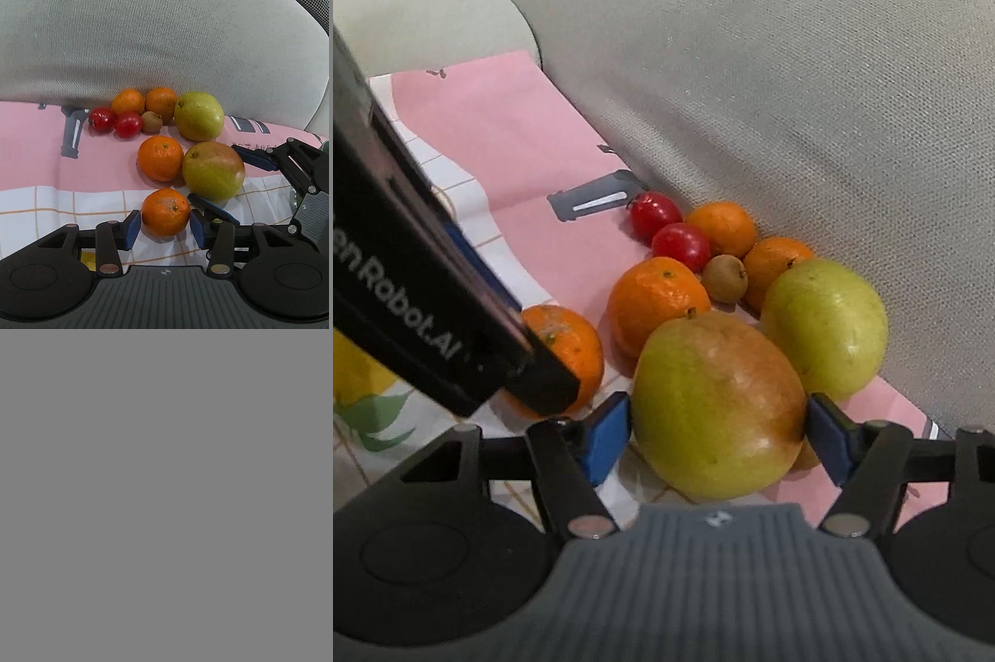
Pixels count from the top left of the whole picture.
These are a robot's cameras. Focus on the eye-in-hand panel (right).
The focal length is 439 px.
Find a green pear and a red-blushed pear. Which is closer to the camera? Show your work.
Green pear: pixel (825, 327), depth ~ 18.7 cm
Red-blushed pear: pixel (720, 402), depth ~ 11.8 cm
Compare the depths: 11.8 < 18.7
Closer to the camera: red-blushed pear
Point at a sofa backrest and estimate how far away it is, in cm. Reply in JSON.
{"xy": [901, 139], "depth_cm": 22.3}
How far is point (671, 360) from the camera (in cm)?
12.6
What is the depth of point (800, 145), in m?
0.251
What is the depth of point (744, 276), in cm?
23.2
